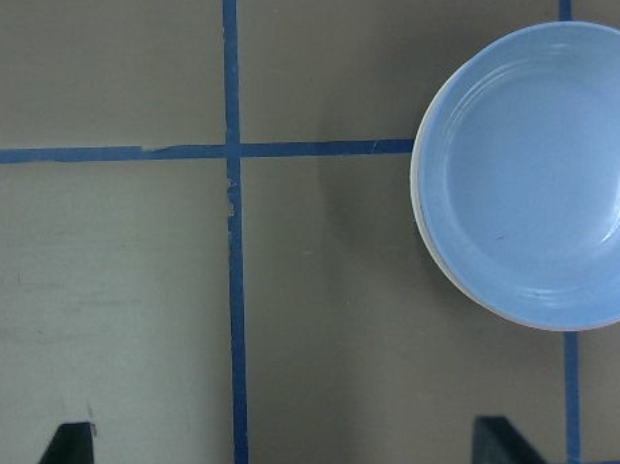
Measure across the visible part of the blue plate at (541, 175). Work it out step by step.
Physical size ~ 20.0 cm
Edge pixels: (532, 26), (532, 326)
Size in the image = 326 - 26 = 300 px
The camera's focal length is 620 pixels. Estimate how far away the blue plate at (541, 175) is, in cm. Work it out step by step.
Distance = focal length * physical size / size in the image = 620 * 20.0 / 300 = 41.3 cm
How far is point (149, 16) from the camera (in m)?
0.44
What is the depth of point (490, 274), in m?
0.43
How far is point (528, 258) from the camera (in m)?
0.44
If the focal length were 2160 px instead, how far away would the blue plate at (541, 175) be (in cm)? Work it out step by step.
Distance = focal length * physical size / size in the image = 2160 * 20.0 / 300 = 144.0 cm
